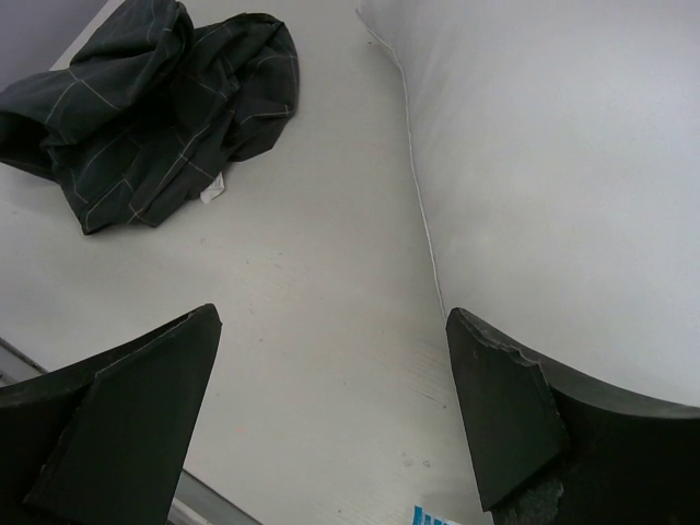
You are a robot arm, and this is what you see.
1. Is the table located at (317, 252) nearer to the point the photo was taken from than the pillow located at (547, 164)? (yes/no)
no
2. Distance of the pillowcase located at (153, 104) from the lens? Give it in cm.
around 52.7 centimetres
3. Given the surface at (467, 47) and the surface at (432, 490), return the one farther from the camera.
the surface at (432, 490)
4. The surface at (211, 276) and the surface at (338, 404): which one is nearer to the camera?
the surface at (338, 404)
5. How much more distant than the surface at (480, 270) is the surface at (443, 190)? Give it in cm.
around 3.9 centimetres
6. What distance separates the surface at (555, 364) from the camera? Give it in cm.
around 9.6 centimetres
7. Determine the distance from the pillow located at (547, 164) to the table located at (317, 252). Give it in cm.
around 26.6 centimetres
